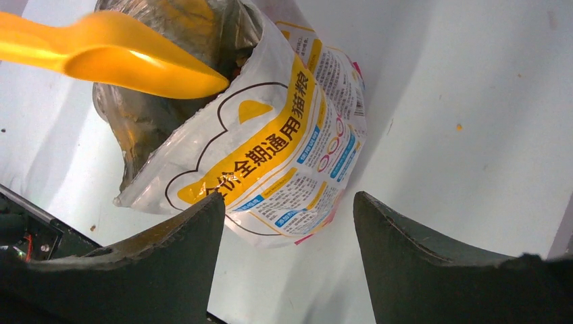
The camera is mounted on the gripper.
Determine which is closer to the fingertips between the bag near (270, 155) and the scoop near (115, 57). Return JSON.
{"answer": "bag"}
